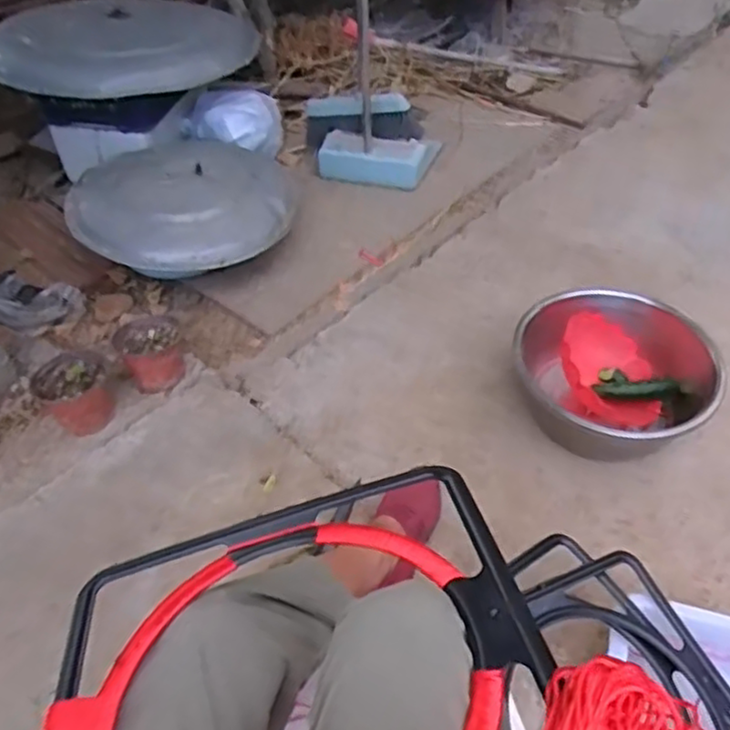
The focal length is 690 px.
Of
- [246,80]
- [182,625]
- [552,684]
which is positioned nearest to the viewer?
[552,684]

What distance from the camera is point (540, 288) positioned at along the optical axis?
4.512 ft

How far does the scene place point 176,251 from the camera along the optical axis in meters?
1.283

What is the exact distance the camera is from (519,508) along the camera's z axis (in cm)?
101.0

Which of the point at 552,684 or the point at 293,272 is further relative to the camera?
the point at 293,272

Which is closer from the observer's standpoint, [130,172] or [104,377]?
[104,377]

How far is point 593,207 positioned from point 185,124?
0.982 metres

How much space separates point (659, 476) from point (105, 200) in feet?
3.719

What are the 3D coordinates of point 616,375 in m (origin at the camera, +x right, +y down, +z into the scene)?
(0.426, 0.017, 1.152)

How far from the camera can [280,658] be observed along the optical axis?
0.556 metres

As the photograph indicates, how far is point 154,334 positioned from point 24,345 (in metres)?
0.299

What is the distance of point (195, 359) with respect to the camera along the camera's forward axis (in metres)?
1.285

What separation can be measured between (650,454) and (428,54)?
1.474m

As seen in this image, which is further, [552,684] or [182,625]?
[182,625]

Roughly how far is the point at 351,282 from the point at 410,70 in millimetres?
947

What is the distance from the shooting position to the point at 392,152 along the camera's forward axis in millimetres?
1614

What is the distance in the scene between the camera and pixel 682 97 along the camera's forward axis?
1905 millimetres

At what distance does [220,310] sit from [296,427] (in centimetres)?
36.7

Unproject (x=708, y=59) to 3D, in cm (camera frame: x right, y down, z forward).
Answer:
(104.7, -93.1, 207.4)

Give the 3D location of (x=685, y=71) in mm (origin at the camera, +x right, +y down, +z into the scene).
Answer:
(964, -882, 2046)

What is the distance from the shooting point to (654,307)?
109.3 centimetres

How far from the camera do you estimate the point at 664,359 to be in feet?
3.675

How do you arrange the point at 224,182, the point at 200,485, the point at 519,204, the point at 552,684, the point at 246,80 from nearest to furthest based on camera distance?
the point at 552,684
the point at 200,485
the point at 224,182
the point at 519,204
the point at 246,80
